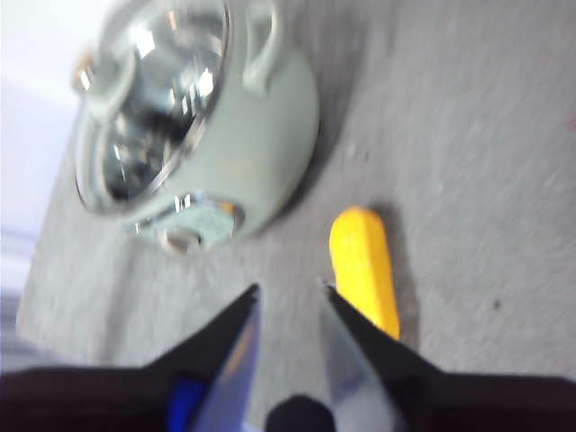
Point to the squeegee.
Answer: Not visible.
